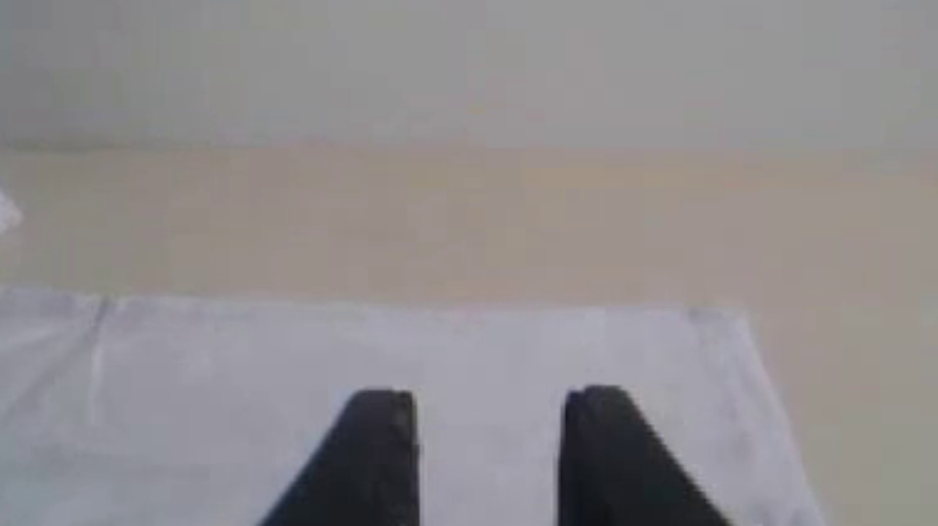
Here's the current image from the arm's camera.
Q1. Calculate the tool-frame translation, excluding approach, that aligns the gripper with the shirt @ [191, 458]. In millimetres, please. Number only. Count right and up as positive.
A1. (-107, -196)

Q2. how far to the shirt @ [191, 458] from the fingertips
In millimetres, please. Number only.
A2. 363

